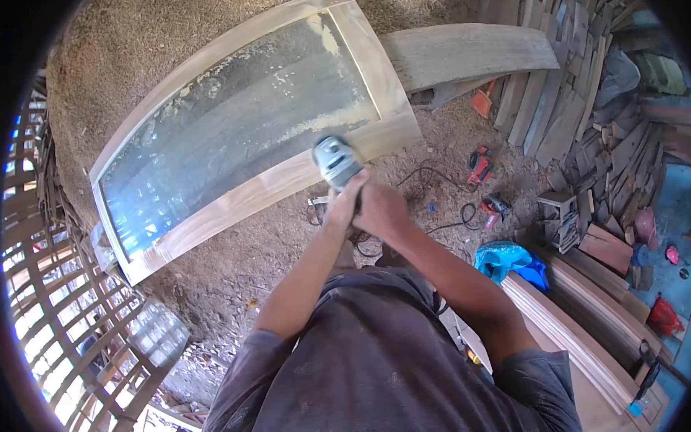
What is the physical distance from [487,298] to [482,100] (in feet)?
4.421

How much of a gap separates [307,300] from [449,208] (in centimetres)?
125.2

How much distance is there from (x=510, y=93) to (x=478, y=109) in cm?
30.1

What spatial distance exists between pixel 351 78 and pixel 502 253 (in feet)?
4.425

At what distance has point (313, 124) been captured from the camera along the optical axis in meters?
0.511

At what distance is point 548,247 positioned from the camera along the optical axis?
136.7 cm

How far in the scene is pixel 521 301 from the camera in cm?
122.9

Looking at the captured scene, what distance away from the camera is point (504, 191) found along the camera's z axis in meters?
1.385

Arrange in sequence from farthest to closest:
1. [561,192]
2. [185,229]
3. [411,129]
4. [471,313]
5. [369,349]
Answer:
[561,192] → [185,229] → [411,129] → [471,313] → [369,349]

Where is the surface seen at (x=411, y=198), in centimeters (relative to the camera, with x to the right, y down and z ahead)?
(38.9, -10.9, 136.5)

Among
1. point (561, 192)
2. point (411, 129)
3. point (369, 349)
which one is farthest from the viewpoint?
point (561, 192)

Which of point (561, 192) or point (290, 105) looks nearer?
point (290, 105)

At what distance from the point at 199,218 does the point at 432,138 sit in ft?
4.077

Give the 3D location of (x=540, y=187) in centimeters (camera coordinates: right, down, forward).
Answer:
(153.9, -25.0, 138.7)

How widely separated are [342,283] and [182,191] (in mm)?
513

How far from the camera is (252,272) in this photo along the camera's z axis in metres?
1.384

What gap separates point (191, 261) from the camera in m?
1.277

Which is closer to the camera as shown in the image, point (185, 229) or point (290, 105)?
point (290, 105)

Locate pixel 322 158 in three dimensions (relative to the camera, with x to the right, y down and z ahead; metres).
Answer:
(-0.044, -0.107, 0.431)

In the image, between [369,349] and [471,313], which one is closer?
[369,349]

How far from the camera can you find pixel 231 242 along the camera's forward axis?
4.422 feet

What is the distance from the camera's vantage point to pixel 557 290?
1.023 metres

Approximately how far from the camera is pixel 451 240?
4.672ft
